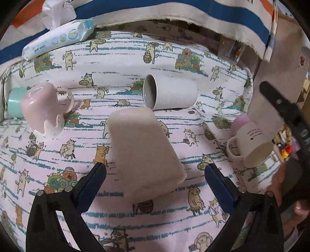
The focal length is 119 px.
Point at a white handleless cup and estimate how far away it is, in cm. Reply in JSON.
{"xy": [170, 95], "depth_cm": 23.3}
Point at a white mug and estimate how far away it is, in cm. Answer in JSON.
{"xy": [249, 143], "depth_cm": 17.1}
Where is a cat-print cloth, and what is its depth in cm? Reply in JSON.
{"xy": [193, 58], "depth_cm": 25.8}
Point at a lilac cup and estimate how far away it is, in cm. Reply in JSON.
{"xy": [241, 121], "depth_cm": 22.0}
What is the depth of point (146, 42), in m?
0.220
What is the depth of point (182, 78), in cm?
25.2
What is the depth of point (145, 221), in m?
0.113
